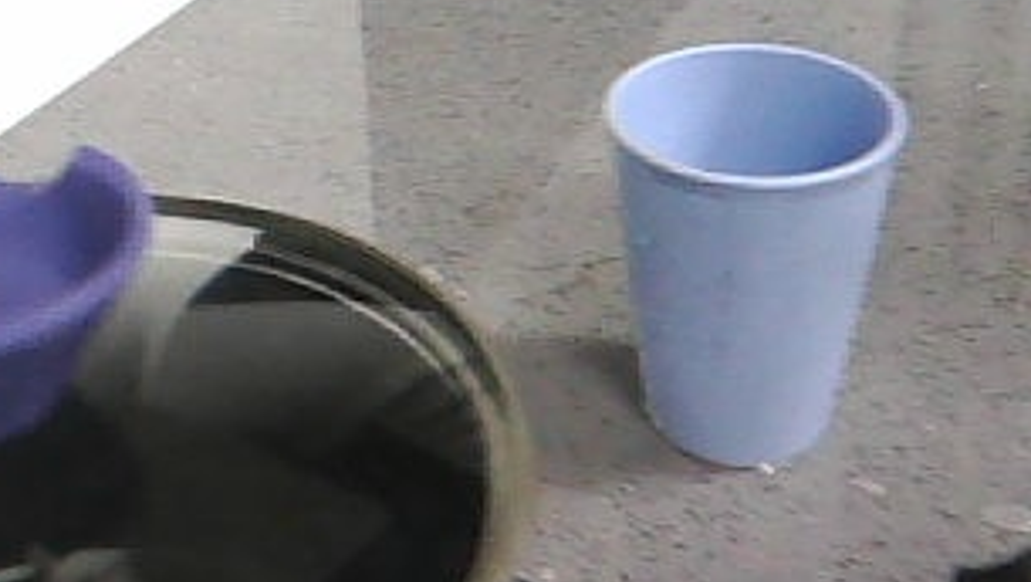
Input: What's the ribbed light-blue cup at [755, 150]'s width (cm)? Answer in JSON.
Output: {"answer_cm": 7.3}
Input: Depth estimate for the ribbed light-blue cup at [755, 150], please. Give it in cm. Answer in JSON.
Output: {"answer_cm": 50.5}
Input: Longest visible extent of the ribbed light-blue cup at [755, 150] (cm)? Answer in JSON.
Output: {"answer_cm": 12.2}
